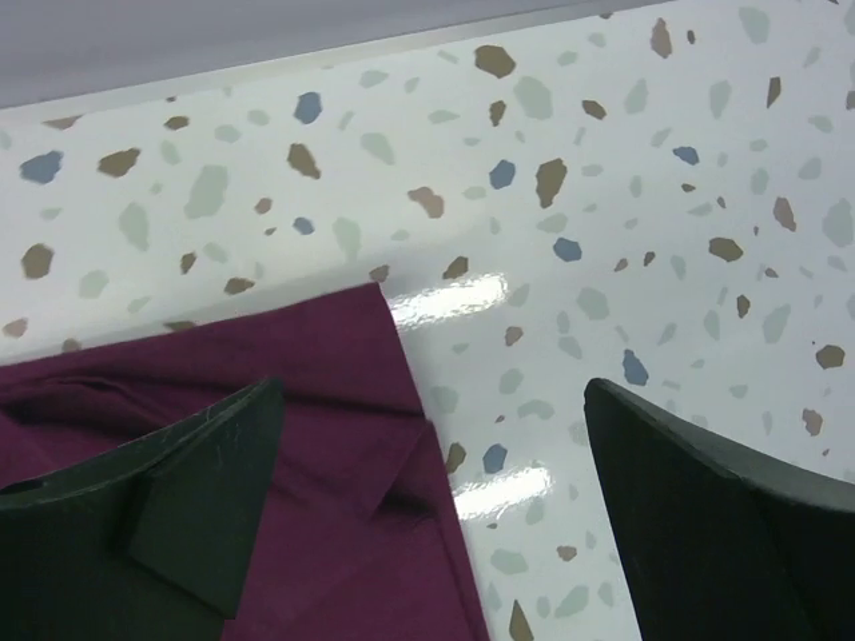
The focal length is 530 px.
### Is the cloth seen at (361, 560) leftward or rightward of the gripper?
left

